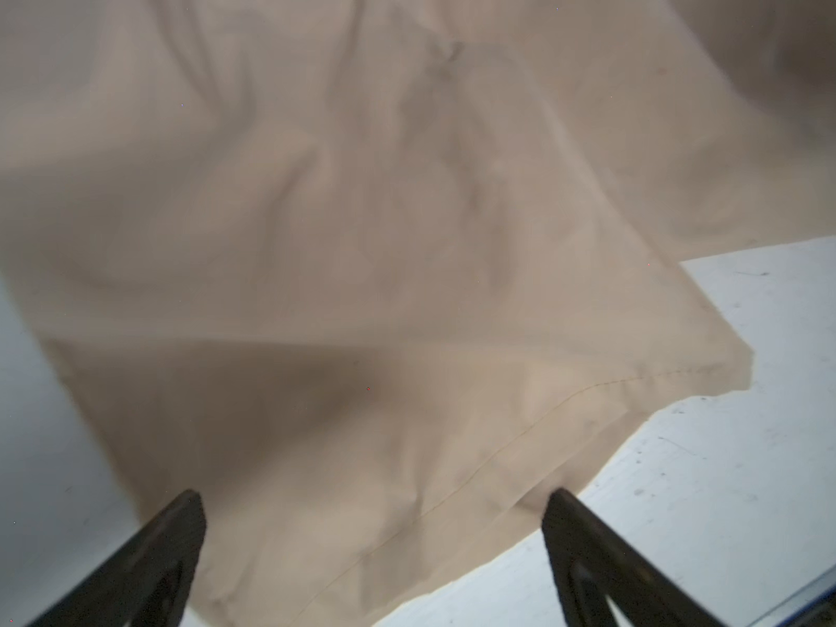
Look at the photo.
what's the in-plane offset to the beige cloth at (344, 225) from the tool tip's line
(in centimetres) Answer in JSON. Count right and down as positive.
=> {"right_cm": -1.3, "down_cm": -3.6}
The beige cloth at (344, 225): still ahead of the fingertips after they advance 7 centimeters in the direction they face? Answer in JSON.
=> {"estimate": true}
